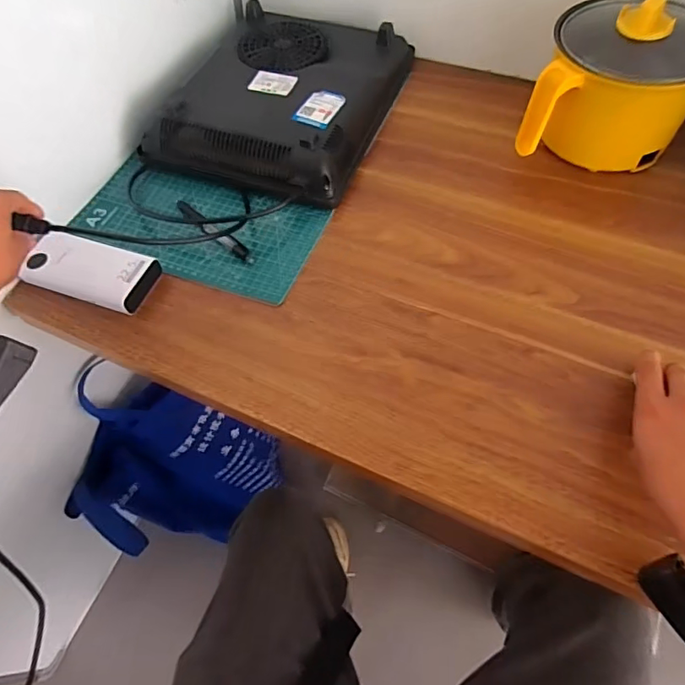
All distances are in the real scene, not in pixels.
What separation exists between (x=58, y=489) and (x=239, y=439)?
0.991 feet

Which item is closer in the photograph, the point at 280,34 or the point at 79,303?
the point at 79,303

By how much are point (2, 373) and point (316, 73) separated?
528mm

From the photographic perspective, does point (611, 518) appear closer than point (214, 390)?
Yes

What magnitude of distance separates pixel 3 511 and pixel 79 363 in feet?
0.73

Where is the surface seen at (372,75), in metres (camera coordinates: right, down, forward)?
(0.040, -0.362, 0.665)

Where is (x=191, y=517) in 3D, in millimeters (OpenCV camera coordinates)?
(-299, 344, 1014)

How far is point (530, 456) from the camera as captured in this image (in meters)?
0.43

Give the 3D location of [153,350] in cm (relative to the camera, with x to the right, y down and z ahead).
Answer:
(-19.4, 0.7, 51.9)

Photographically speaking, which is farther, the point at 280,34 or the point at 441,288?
the point at 280,34

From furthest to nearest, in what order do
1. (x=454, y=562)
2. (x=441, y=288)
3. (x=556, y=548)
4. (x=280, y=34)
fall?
(x=454, y=562), (x=280, y=34), (x=441, y=288), (x=556, y=548)

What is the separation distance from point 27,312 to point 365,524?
2.624 feet

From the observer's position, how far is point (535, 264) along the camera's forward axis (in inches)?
20.93

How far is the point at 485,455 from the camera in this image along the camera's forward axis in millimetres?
435

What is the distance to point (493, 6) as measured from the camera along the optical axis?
2.215ft

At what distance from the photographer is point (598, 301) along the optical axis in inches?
20.00

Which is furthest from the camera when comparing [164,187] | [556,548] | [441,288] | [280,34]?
[280,34]

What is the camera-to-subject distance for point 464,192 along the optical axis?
581 mm

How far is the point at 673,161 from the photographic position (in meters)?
0.59

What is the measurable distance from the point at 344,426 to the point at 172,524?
0.71m

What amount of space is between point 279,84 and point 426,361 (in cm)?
41.9

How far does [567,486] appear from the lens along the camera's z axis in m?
0.42

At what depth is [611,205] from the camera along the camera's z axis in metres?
0.57
